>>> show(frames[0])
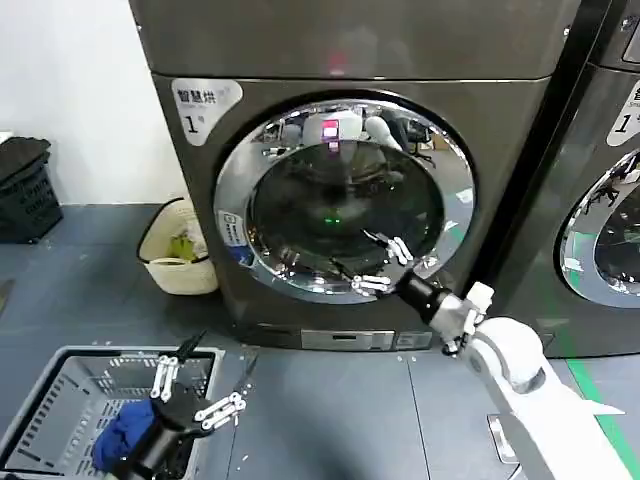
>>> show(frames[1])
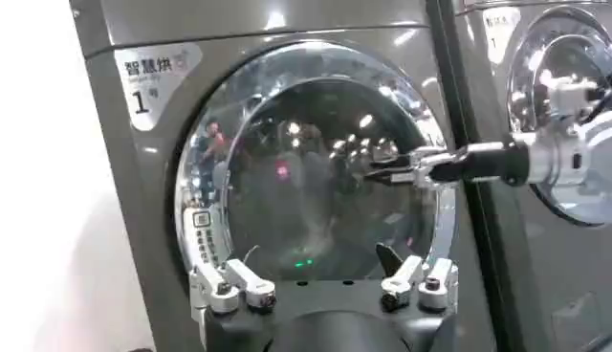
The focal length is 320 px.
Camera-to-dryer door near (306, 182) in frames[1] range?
Roughly 57 centimeters.
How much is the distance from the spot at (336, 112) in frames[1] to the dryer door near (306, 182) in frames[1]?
It comes to 14 centimeters.
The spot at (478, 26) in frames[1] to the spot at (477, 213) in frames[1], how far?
I get 43 centimeters.
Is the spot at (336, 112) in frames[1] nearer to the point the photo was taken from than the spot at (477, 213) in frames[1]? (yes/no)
yes
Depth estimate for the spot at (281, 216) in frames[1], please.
The depth is 55 centimeters.
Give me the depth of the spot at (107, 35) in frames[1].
Somewhere near 46 centimeters.
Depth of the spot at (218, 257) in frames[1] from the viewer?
Around 46 centimeters.
